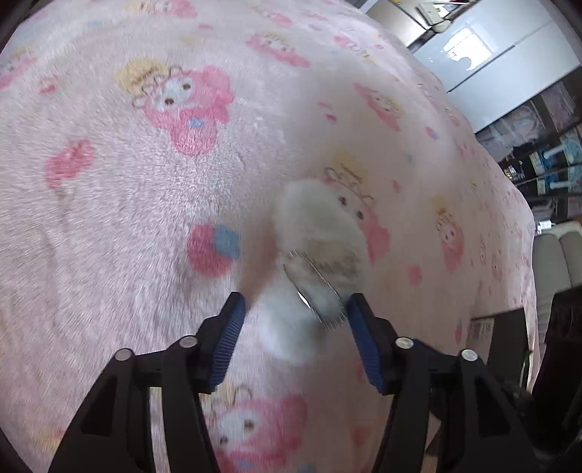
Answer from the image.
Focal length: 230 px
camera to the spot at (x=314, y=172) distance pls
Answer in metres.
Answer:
0.164
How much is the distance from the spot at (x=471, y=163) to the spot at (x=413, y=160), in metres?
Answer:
0.461
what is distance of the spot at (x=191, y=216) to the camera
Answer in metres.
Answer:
0.110
